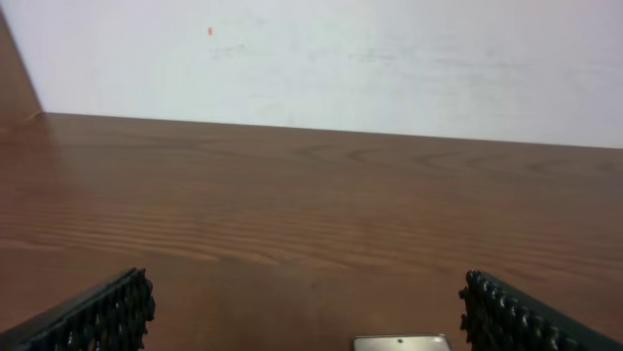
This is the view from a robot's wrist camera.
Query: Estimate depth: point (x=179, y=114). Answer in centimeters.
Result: 59.9 centimeters
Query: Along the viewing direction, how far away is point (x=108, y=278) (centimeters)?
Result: 28.9 centimeters
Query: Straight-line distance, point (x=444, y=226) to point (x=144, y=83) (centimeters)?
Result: 55.2 centimeters
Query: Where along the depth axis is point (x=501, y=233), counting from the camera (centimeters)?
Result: 37.8 centimeters
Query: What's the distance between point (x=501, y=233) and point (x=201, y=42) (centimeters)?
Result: 53.6 centimeters
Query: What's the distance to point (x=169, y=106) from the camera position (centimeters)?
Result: 59.2 centimeters
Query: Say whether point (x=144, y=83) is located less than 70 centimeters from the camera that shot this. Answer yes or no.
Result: yes
